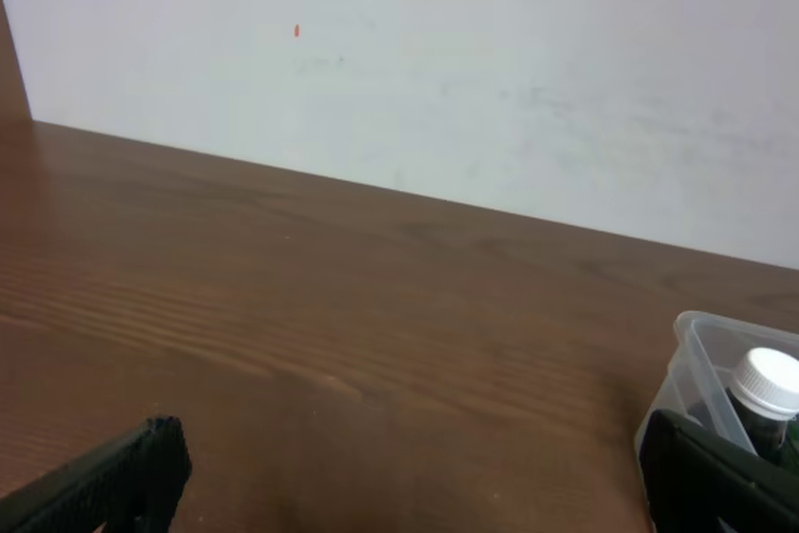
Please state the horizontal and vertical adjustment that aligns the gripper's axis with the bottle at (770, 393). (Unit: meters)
0.17 right, 0.08 down

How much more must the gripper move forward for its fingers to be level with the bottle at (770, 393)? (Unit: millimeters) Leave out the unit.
102

